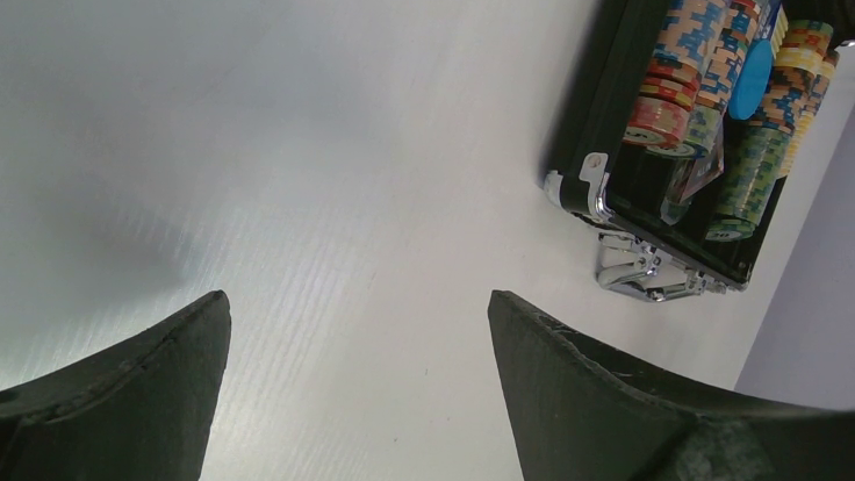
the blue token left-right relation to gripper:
right
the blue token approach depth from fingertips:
21 cm
